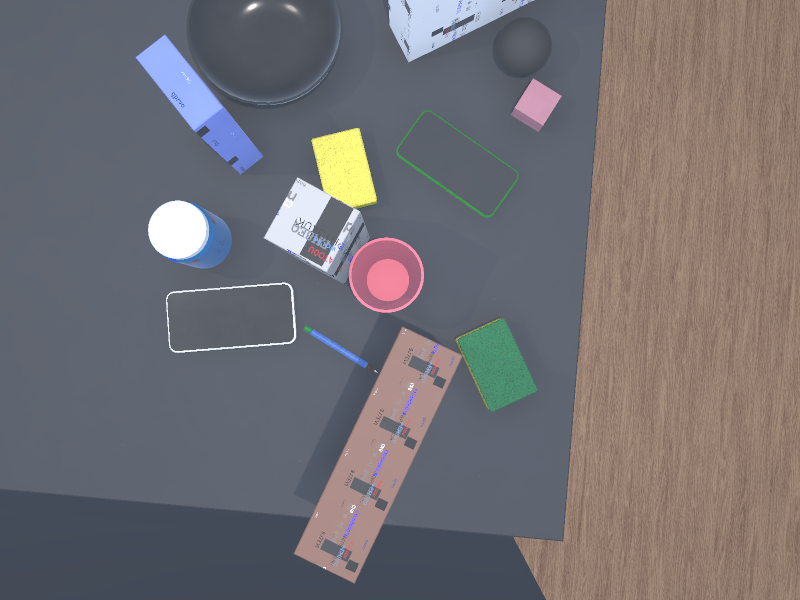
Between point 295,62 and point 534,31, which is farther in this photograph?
point 295,62

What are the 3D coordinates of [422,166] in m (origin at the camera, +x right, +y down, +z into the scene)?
(0.028, -0.166, 0.822)

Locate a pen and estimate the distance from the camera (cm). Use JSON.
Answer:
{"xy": [338, 348], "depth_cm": 81.4}

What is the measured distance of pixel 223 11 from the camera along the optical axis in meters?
0.818

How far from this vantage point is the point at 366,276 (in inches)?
32.18

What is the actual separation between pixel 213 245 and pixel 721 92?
4.289 ft

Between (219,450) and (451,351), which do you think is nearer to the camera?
(451,351)

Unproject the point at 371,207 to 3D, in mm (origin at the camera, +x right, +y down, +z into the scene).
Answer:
(-36, -116, 828)

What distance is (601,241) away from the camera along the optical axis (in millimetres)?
1522

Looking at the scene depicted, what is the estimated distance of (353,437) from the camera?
0.542 metres

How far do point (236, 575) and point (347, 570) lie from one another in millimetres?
432

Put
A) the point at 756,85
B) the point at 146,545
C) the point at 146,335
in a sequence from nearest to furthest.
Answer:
the point at 146,335 < the point at 146,545 < the point at 756,85

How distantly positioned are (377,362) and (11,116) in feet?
1.825

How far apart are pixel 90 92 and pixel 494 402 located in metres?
0.635

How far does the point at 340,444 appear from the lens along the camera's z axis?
32.19 inches

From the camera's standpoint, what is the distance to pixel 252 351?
0.822 metres

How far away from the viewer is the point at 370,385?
82.0cm

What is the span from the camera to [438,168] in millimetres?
822
